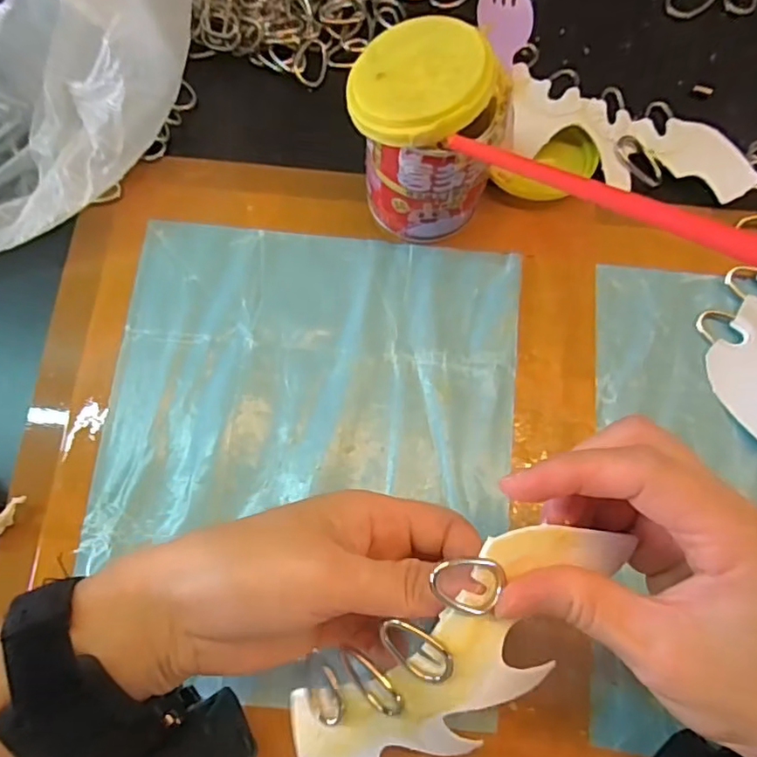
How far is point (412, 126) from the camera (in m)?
0.254
